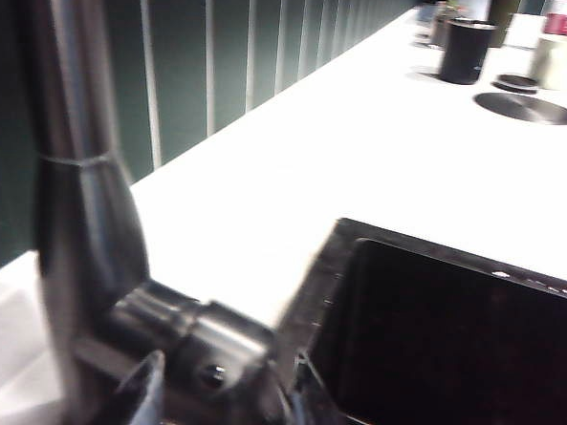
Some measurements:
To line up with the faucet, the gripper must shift left.
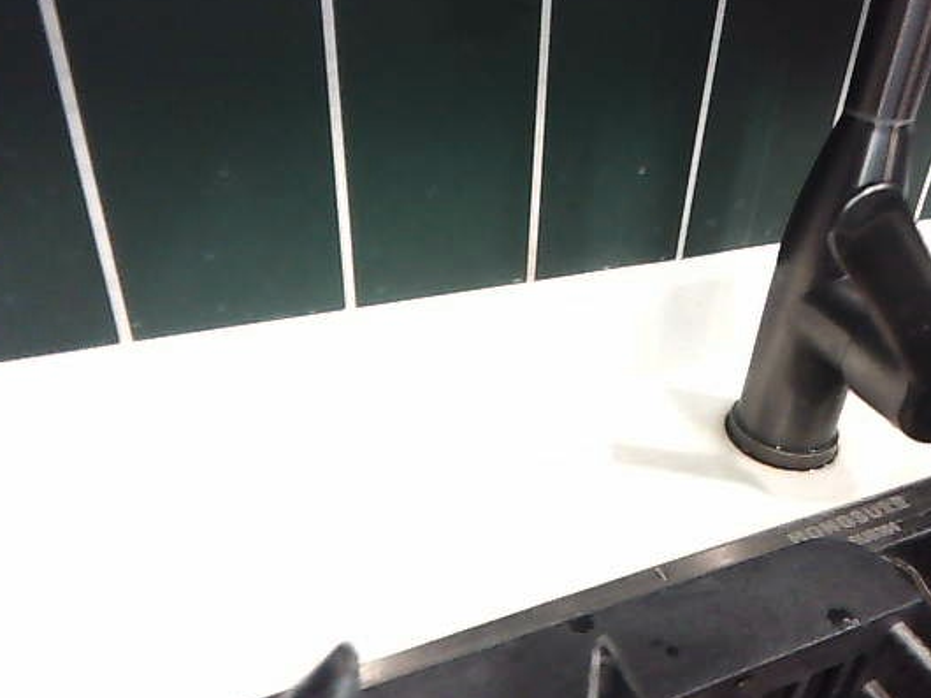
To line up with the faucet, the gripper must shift right.
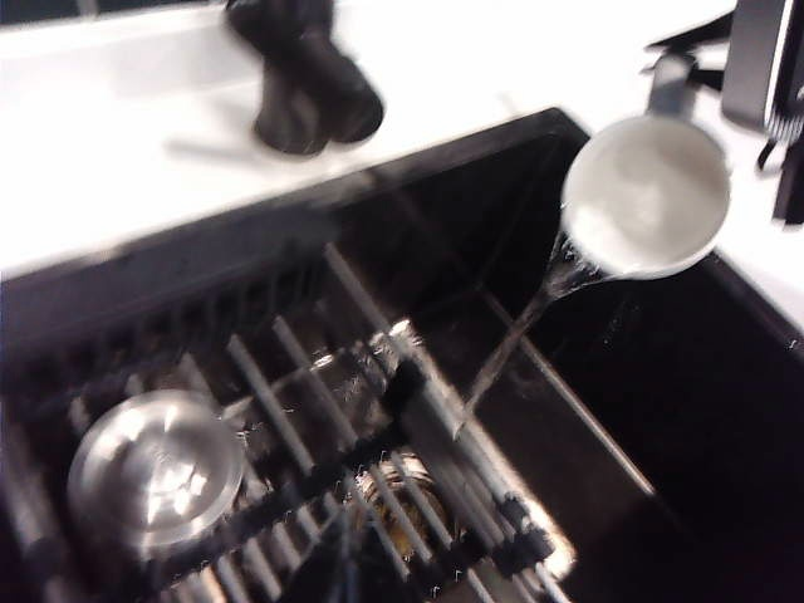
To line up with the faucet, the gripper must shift left.
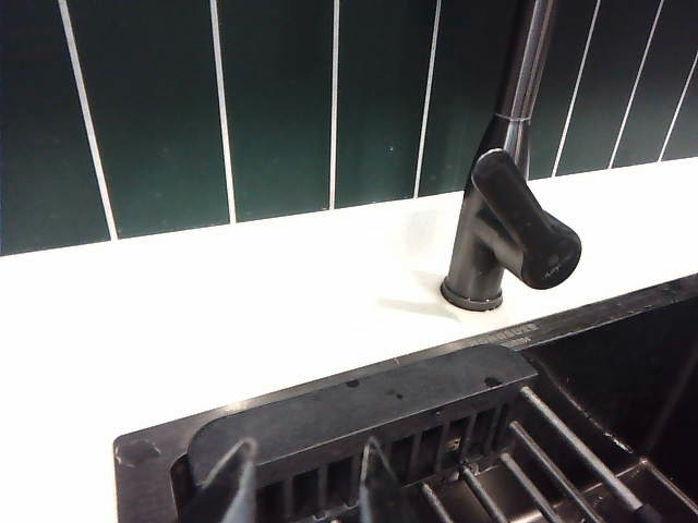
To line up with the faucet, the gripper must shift right.
